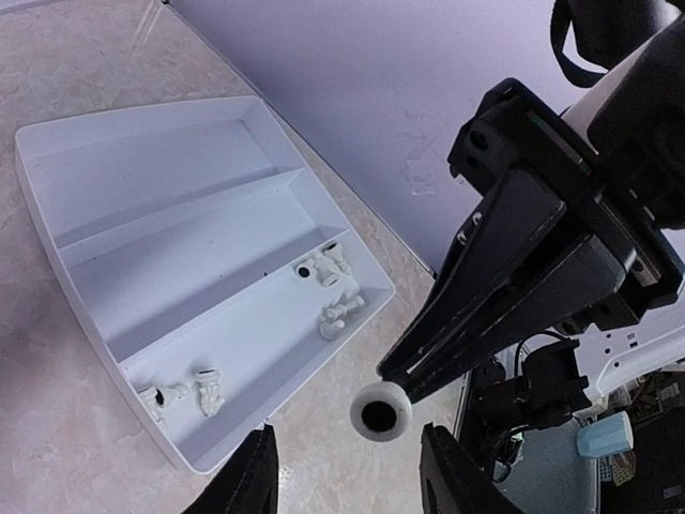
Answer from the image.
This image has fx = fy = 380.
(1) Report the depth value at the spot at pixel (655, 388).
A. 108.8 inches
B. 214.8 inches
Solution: A
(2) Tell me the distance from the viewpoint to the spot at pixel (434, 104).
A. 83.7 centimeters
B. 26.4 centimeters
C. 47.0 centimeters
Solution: C
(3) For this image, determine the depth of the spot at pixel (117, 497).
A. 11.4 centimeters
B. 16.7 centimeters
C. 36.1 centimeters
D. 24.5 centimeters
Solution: B
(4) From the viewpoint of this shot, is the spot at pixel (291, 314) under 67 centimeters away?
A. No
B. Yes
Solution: B
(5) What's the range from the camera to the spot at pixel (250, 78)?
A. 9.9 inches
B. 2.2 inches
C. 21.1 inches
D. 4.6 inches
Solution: C
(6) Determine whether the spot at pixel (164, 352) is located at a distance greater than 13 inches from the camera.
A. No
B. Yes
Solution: A
